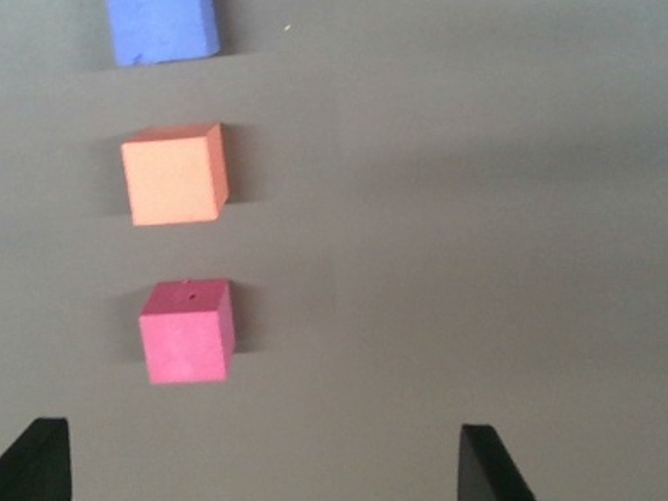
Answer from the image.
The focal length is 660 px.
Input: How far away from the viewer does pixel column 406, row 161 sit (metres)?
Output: 0.516 metres
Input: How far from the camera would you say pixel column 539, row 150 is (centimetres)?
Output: 51.6 centimetres
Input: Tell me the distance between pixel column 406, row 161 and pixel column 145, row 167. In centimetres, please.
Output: 19.8 centimetres
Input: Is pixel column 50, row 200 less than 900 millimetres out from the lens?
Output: yes
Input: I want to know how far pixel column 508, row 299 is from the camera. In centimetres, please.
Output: 56.0 centimetres
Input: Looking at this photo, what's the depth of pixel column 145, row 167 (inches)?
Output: 17.7 inches
